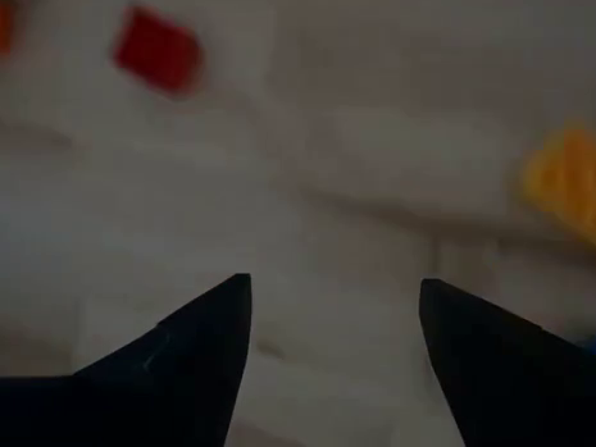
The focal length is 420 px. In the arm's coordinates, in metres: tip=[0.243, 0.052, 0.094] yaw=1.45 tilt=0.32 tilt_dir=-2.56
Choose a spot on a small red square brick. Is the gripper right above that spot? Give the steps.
Small red square brick: at (159, 55)
Spot straight below the gripper: (365, 230)
Error right in the picture ≈ -0.099 m
Error up in the picture ≈ 0.086 m
Picture right, in the arm's axes = (cos(yaw), sin(yaw)) = (cos(1.45), sin(1.45)) = (0.121, 0.993)
Picture up, in the arm's axes = (-sin(yaw), cos(yaw)) = (-0.993, 0.121)
Move = error right * picture right + error up * picture up = -0.099 * (0.121, 0.993) + 0.086 * (-0.993, 0.121) = (-0.097, -0.088) m
Goal = tip + move = (0.243, 0.052) + (-0.097, -0.088) = (0.146, -0.036) m
Length of the move = sqrt((-0.097)^2 + (-0.088)^2) = 0.131 m
Lined up (within 0.02 m)? 0.131 >= 0.02, so no
